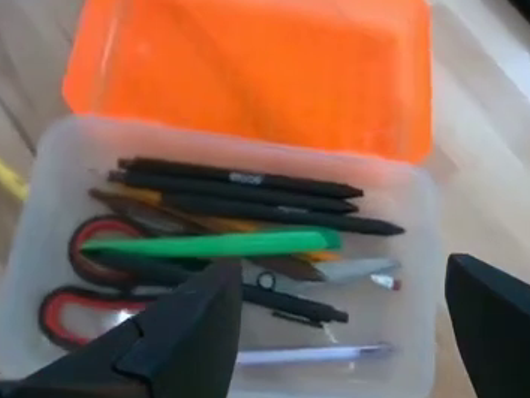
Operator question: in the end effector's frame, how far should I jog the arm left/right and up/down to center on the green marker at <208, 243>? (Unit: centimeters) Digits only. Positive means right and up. -6.7, -5.9
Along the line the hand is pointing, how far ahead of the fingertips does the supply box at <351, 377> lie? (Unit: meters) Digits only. 0.127
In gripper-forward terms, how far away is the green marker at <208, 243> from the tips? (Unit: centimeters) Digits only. 14.5
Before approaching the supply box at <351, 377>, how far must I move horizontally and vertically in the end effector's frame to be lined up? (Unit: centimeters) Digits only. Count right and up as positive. 1.2, -13.5
